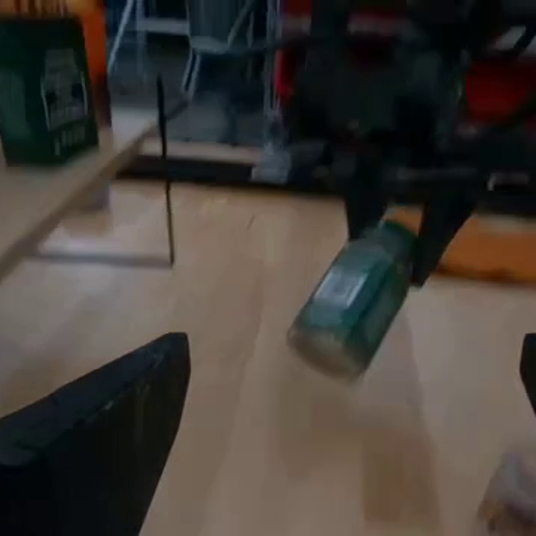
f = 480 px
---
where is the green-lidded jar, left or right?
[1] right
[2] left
1
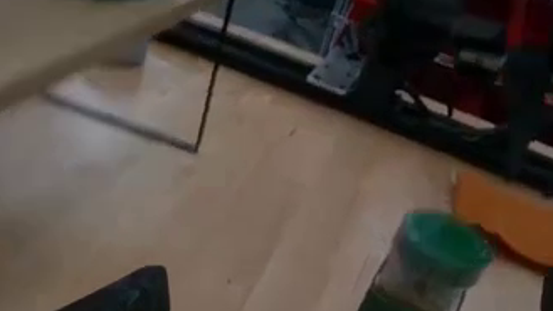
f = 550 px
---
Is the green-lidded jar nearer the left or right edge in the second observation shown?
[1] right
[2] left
1
